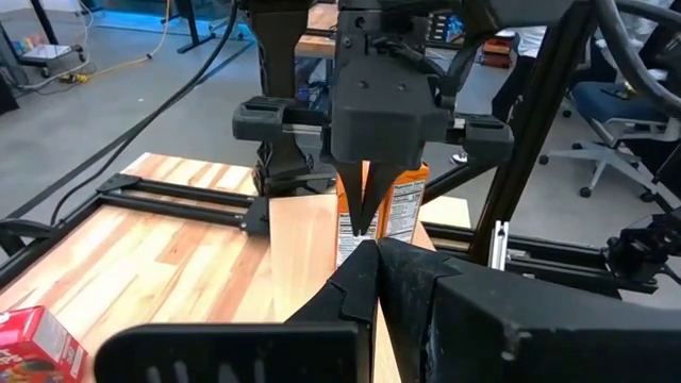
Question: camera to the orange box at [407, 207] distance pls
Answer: Around 1.2 ft

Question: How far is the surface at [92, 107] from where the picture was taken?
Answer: Around 9.1 ft

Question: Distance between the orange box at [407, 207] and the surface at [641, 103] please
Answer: Around 7.7 ft

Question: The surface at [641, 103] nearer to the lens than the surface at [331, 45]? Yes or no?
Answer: No

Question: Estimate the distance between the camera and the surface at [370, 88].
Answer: Around 0.6 ft

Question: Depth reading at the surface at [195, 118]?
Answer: Around 8.9 ft

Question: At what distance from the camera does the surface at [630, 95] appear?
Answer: Around 6.7 ft

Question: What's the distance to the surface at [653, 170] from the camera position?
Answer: Around 7.2 ft

